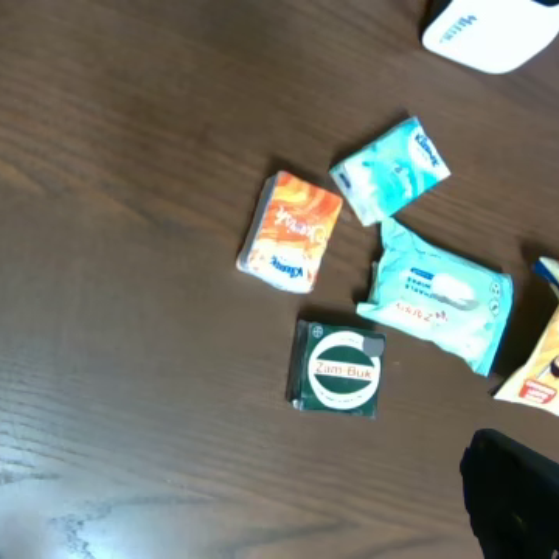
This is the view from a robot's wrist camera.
direction to move the teal wipes pouch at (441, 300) to reach the orange packet, left or right: left
The side of the image the small teal pack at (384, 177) must move toward to reach the orange packet is the left.
Considering only the image's vertical axis, the way the teal wipes pouch lies from the small teal pack is down.
Considering only the image's vertical axis, the way the teal wipes pouch lies from the orange packet is down.
